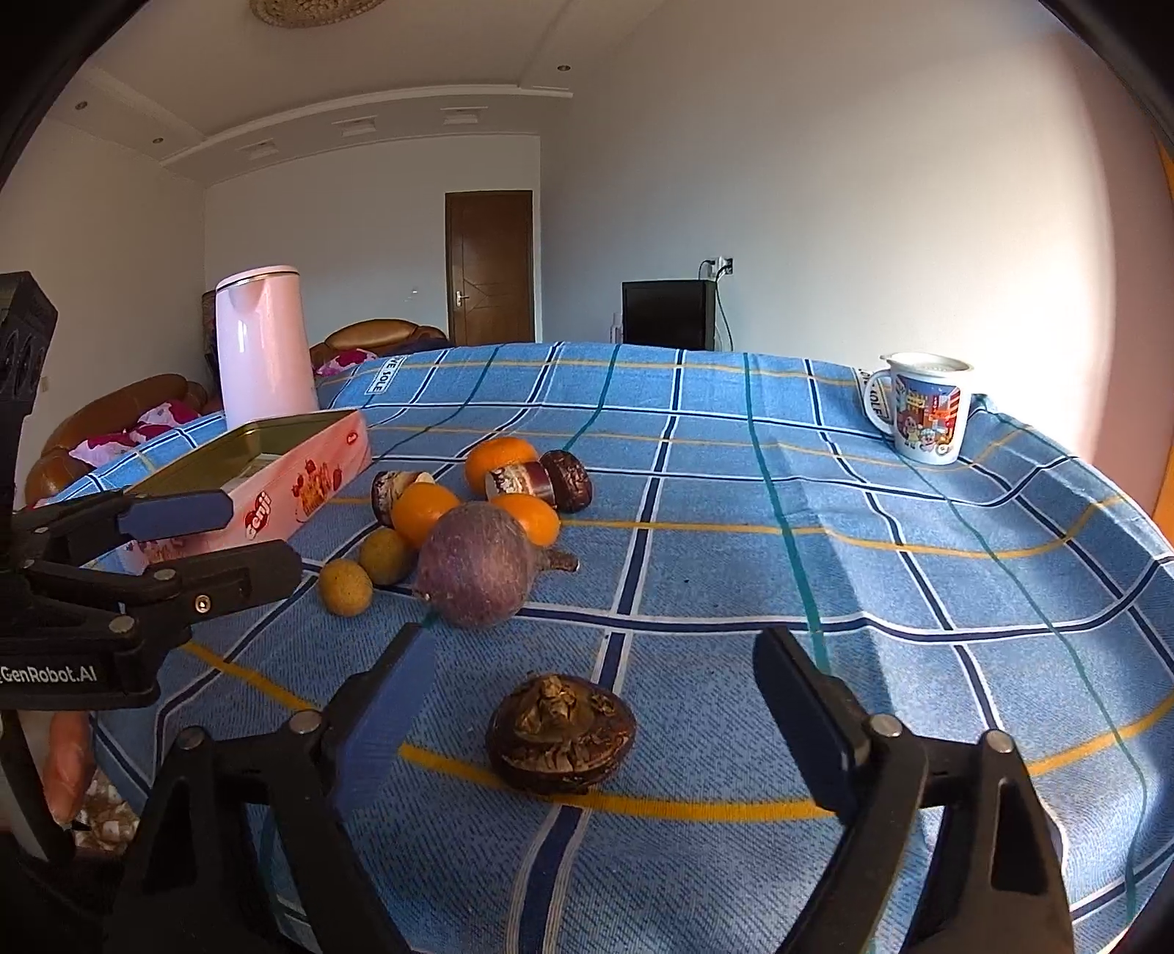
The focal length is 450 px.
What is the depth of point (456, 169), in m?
3.36
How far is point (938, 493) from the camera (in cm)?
28.3
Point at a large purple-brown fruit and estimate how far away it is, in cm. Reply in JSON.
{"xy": [478, 568], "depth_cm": 15.2}
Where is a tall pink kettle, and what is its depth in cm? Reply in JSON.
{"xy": [266, 376], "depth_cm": 42.3}
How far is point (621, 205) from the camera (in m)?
2.33
